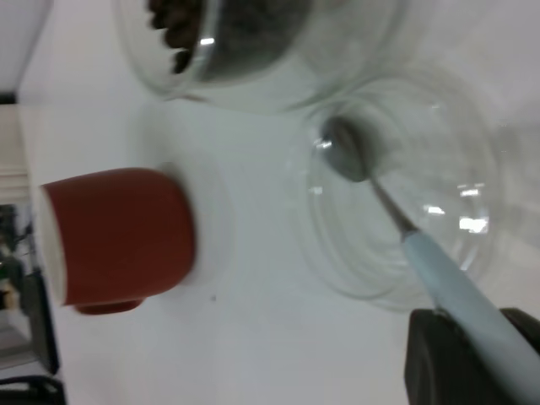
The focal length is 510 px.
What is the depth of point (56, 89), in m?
0.643
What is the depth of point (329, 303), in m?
0.241
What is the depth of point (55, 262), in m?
0.357
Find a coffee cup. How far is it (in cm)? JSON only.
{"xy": [235, 43], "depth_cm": 15.7}
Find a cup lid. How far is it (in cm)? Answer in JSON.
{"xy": [396, 193], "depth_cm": 19.5}
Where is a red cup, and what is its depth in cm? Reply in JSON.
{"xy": [119, 236], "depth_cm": 32.3}
